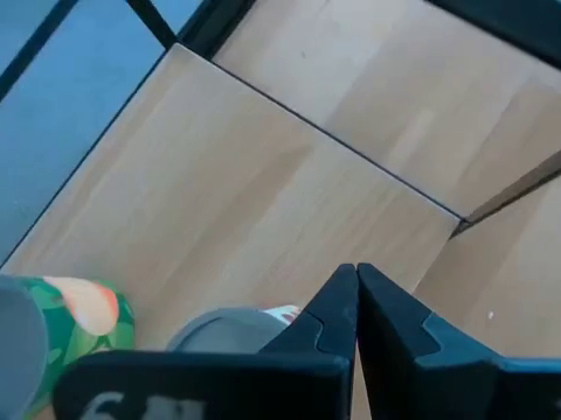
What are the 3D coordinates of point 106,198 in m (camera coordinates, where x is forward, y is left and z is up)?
(0.227, 0.099, 0.006)

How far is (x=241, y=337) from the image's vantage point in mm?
141

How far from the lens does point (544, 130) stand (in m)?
0.220

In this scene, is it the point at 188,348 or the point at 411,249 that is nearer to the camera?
the point at 188,348

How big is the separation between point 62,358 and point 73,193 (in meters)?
0.105

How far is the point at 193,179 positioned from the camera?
218 mm

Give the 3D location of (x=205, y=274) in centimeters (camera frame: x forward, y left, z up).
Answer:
(20.6, 4.0, -3.5)

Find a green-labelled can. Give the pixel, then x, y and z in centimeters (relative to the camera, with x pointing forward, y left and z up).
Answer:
(46, 321), at (15.9, 9.3, -4.5)

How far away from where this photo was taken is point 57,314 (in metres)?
0.165

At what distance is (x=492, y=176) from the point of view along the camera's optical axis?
0.729ft

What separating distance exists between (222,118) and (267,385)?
0.200m

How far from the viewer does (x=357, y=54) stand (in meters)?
0.257

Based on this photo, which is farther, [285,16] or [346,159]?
[285,16]

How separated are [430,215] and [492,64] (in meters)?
0.128

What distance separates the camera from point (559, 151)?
8.49 inches

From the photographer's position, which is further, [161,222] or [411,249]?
[161,222]

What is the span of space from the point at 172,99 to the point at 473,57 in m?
0.195

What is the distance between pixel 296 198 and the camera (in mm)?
202
